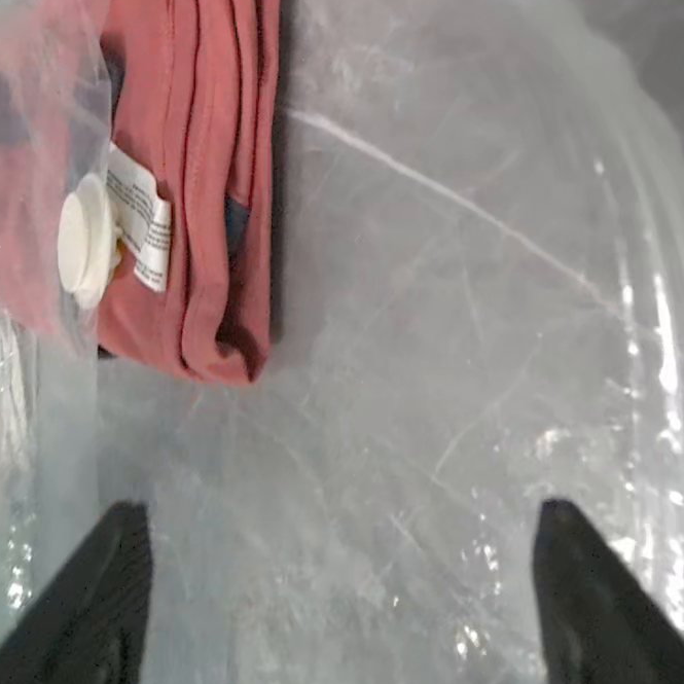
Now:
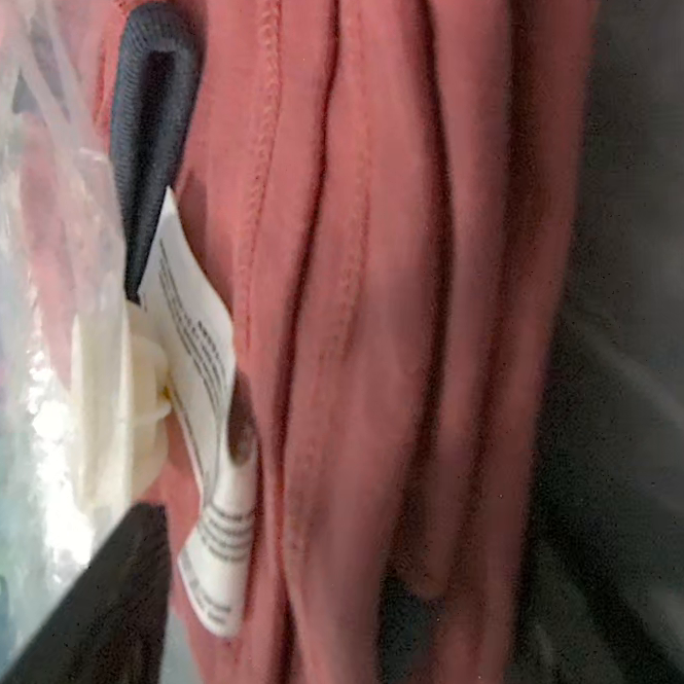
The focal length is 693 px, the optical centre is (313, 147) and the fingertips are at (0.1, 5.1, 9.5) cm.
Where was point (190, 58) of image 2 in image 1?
[113, 72]
